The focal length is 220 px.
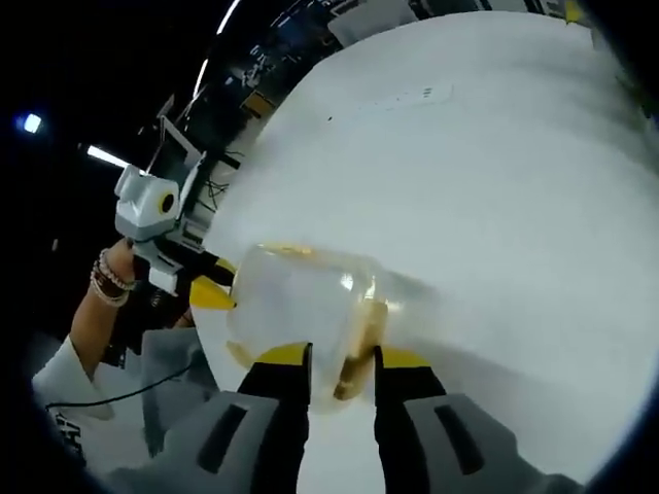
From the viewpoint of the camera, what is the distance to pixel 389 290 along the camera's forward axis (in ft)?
0.622

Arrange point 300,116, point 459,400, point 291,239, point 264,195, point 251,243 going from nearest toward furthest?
point 459,400 < point 291,239 < point 251,243 < point 264,195 < point 300,116

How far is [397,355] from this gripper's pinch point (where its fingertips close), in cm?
3.9

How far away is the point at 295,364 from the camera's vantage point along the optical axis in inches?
3.28

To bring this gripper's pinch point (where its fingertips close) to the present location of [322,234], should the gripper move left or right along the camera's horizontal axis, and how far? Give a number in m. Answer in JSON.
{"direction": "left", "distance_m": 0.030}

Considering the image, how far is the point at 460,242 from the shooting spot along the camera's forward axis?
16.2 centimetres

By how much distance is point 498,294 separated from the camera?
0.418 ft

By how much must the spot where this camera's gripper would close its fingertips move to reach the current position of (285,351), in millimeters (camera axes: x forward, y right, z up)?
(-32, -36, 6)

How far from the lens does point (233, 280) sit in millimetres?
237

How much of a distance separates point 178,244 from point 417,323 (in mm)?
273

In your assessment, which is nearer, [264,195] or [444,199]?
[444,199]

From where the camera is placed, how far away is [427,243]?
18.1cm

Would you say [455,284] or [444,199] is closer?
[455,284]

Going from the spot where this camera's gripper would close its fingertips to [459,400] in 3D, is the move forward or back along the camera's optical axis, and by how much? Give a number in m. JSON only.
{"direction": "back", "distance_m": 0.077}

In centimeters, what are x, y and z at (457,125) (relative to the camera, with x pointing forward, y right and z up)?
(19.6, 14.1, 14.7)

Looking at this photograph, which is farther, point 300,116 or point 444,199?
point 300,116

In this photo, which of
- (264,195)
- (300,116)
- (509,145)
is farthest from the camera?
(300,116)

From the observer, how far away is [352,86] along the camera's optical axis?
1.321 feet

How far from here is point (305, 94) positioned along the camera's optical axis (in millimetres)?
617

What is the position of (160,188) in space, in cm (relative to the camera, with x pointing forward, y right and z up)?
(17.3, -19.5, 6.7)

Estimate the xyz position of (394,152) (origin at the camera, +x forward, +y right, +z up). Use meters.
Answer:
(0.244, 0.071, 0.120)

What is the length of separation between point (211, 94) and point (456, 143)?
20.633 feet

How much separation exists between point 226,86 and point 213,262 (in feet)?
20.228

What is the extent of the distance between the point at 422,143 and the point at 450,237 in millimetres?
126

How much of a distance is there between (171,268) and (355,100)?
1.393 feet

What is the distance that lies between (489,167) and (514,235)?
0.240 feet

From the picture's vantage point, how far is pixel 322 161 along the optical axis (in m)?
0.341
